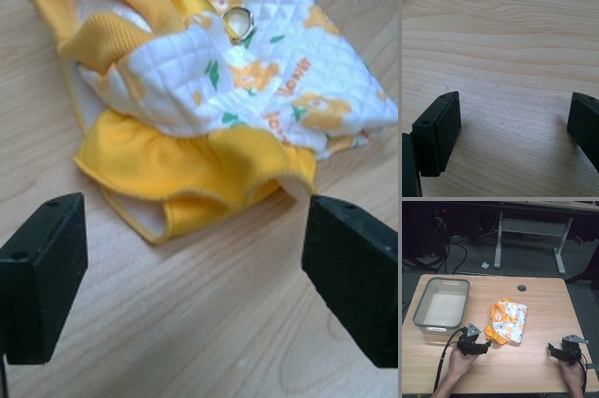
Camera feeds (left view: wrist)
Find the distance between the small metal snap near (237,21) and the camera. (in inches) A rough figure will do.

9 in.

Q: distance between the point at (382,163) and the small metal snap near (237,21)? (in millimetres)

approx 122 mm

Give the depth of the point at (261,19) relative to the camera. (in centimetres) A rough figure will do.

It's roughly 22 cm from the lens.

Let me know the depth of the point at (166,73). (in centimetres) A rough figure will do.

I'd say 14 cm.

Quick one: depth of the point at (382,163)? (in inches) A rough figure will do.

It's roughly 8 in from the lens.

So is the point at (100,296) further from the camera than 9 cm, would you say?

yes

